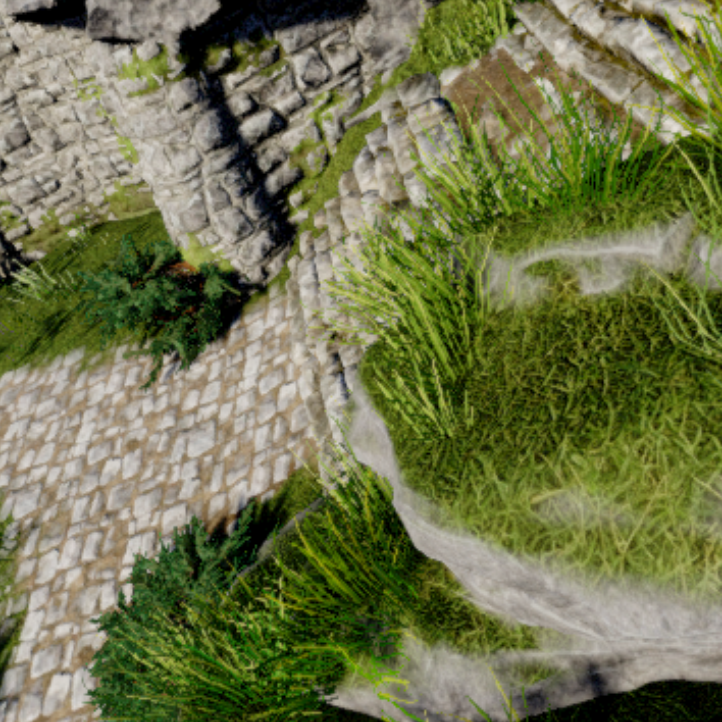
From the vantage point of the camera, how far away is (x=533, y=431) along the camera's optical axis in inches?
101

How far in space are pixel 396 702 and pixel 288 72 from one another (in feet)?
27.5

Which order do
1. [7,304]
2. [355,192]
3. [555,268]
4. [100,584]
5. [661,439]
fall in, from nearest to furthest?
[661,439] < [555,268] < [100,584] < [355,192] < [7,304]

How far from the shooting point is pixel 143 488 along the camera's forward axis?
28.4 feet

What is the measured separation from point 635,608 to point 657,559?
0.68 feet

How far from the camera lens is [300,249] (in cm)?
979

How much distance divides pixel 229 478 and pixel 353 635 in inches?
181

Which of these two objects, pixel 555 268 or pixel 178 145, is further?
pixel 178 145

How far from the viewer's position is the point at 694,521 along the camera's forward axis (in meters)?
2.10

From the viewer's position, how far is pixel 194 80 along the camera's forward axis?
900 centimetres

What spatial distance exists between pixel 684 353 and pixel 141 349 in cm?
943

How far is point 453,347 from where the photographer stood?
3518 millimetres

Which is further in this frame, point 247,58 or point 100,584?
point 247,58

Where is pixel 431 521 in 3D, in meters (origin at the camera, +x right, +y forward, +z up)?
(0.32, 2.76, -0.69)

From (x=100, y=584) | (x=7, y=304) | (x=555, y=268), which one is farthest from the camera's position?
(x=7, y=304)

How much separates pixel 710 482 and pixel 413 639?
1.79m

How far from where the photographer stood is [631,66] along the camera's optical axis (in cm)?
575

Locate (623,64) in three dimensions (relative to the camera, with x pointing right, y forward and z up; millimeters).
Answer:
(2476, 5907, 2769)

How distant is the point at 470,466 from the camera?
8.79ft

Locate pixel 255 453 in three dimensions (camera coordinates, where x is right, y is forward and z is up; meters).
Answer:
(-1.18, 7.91, -1.11)

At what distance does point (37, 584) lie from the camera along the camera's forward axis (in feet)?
27.7

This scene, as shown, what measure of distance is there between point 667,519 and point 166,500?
7140 millimetres

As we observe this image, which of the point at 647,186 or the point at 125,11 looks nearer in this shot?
the point at 647,186
